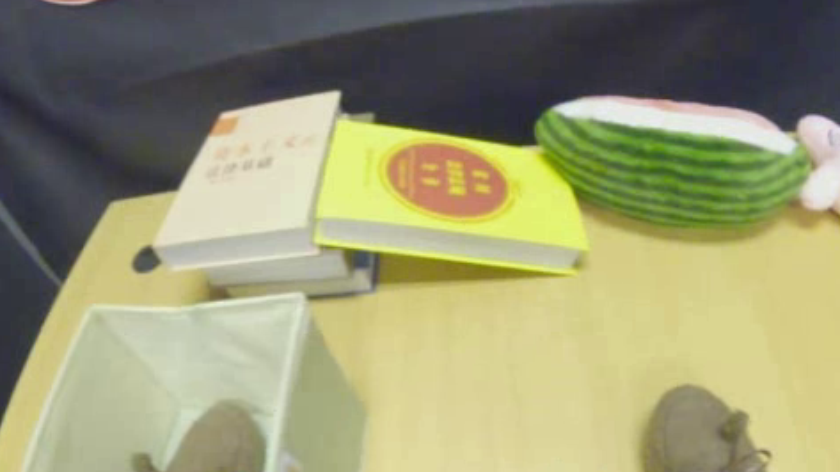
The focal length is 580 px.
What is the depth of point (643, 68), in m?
0.75
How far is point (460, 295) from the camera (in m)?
0.57
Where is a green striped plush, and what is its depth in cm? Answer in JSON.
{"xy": [670, 178], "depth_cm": 53.4}
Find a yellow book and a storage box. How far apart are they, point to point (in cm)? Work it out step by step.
Yellow book: at (432, 196), depth ~ 55.3 cm
Storage box: at (157, 364), depth ~ 43.5 cm
Difference across the image ~ 28.5 cm
Depth difference = 55.3 - 43.5 = 11.8 cm
Distance = sqrt(difference across the image**2 + depth difference**2) = sqrt(28.5**2 + 11.8**2) = 30.8 cm
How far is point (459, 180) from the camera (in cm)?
58.1
